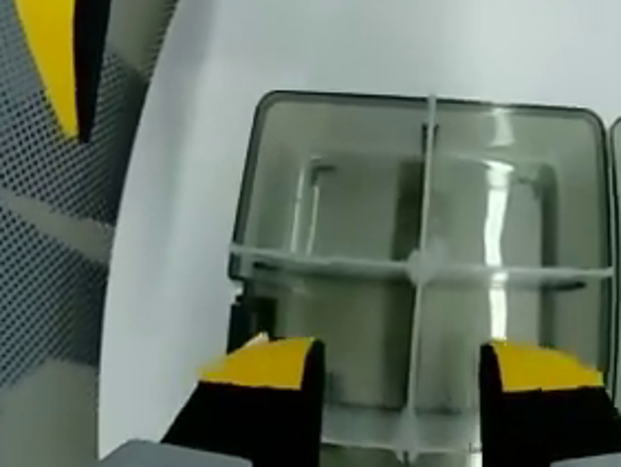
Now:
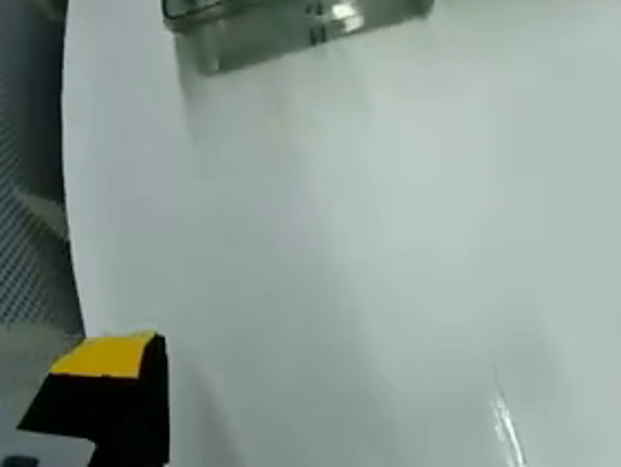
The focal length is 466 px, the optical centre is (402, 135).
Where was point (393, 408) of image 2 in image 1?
out of view
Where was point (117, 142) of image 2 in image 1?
out of view
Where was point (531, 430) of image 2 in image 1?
out of view
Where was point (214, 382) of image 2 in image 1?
out of view
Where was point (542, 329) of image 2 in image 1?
out of view
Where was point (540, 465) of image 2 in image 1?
out of view
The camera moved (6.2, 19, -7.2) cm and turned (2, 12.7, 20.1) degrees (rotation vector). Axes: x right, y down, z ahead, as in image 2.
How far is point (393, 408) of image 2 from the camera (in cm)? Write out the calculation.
Same point in image 1: out of view, so can't triangulate
Estimated depth: about 14.7 cm
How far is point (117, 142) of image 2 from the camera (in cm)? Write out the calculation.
Same point in image 1: out of view, so can't triangulate
Estimated depth: about 18.4 cm
